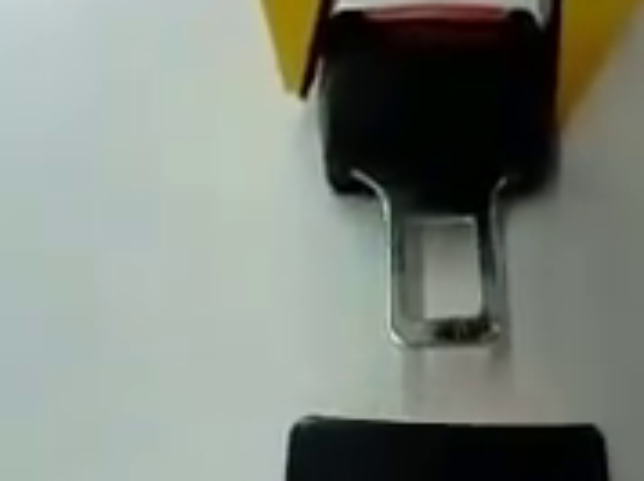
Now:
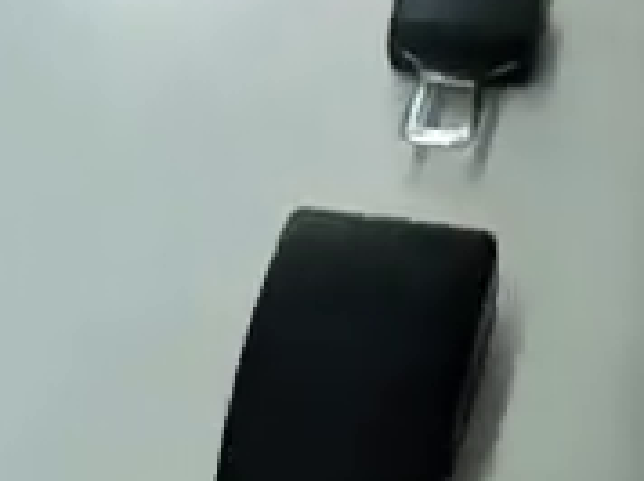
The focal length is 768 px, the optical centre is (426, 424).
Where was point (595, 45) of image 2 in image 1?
hidden
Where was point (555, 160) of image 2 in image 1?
[596, 231]
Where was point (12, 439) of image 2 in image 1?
out of view
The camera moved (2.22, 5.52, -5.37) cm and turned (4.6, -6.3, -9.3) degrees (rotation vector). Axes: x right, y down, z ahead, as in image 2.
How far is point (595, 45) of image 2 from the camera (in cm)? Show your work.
In image 1: hidden, so can't triangulate
Depth ≈ 23.5 cm
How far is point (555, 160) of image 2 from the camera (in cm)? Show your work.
In image 1: (596, 231)
Lens distortion: too large to triangulate
Depth ≈ 21.1 cm
